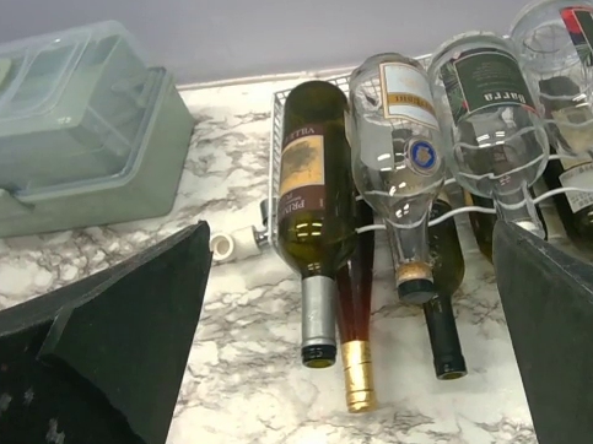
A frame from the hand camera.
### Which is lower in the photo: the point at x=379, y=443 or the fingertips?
The point at x=379, y=443.

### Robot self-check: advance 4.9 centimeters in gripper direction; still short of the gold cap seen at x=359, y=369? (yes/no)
Yes.

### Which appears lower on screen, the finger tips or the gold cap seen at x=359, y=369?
The gold cap seen at x=359, y=369.

